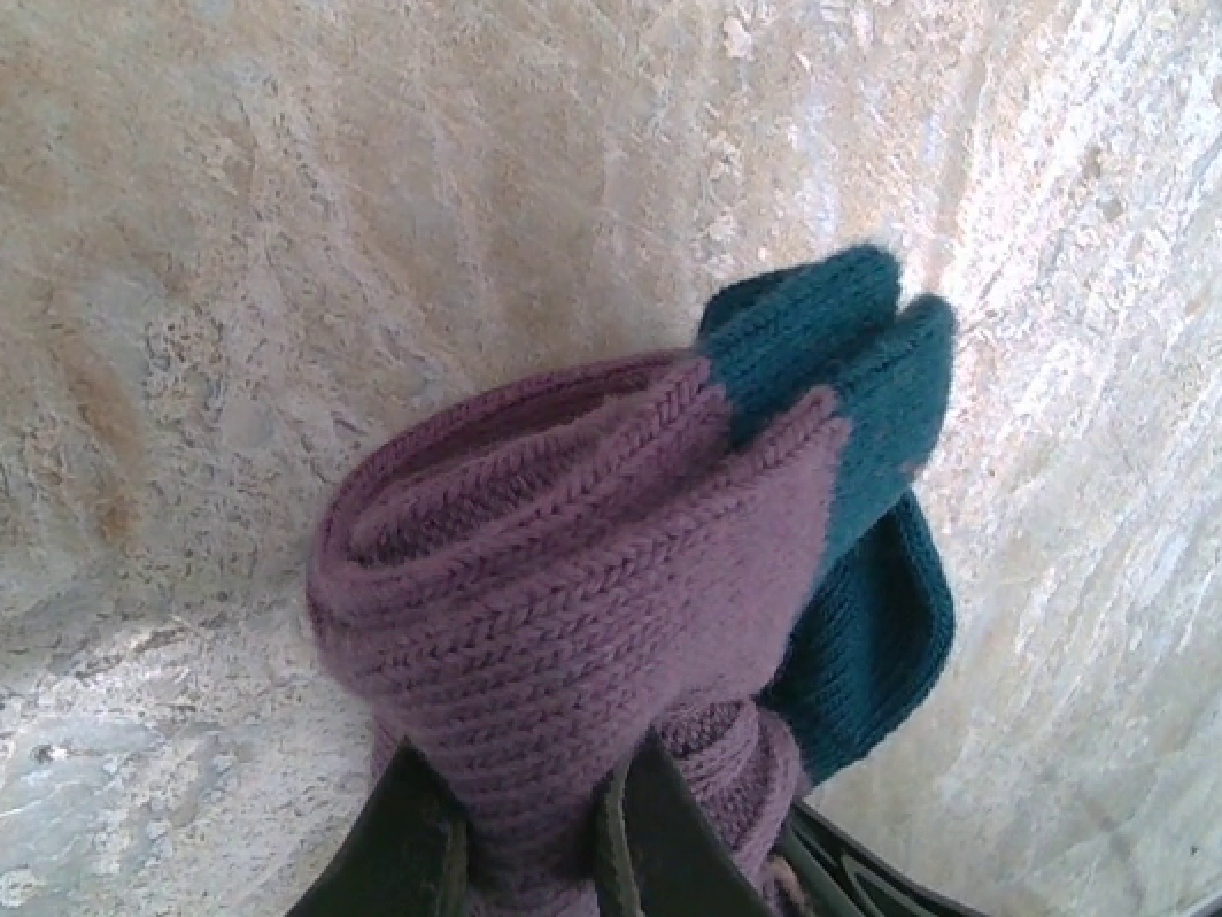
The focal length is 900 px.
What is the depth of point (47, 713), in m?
0.102
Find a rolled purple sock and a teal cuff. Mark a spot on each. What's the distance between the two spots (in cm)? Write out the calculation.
Rolled purple sock: at (563, 571), depth: about 6.4 cm
Teal cuff: at (839, 387), depth: about 7.5 cm
Offset across the image: about 2.7 cm
Depth offset = 7.5 - 6.4 = 1.1 cm
Distance = sqrt(offset across the image^2 + depth offset^2) = sqrt(2.7^2 + 1.1^2) = 2.9 cm
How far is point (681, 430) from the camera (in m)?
0.071
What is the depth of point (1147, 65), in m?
0.167
